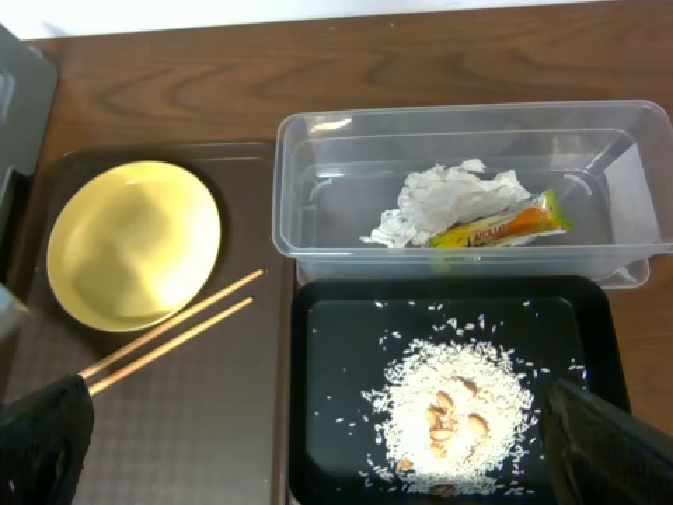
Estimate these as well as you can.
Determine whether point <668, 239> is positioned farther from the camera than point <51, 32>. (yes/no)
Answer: no
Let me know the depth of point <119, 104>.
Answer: Depth: 53.9 cm.
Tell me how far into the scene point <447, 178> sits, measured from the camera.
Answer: The camera is 45.1 cm from point <447, 178>.
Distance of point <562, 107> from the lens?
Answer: Around 39.4 cm.
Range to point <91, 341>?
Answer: The depth is 44.0 cm.
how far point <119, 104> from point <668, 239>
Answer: About 57.5 cm, straight-line.
